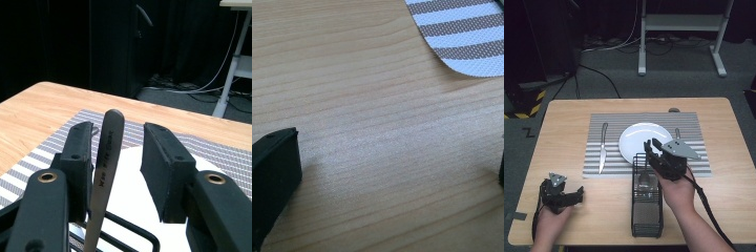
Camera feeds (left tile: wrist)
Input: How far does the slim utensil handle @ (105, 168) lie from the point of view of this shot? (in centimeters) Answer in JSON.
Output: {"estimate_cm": 8.4}
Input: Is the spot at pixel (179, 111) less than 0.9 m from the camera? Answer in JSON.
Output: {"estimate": true}
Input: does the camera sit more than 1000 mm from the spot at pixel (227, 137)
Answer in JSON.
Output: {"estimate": false}
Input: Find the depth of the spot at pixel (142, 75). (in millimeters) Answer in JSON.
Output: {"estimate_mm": 1841}
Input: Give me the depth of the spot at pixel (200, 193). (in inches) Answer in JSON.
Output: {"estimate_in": 2.7}
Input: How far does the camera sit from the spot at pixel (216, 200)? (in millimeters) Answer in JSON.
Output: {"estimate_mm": 63}
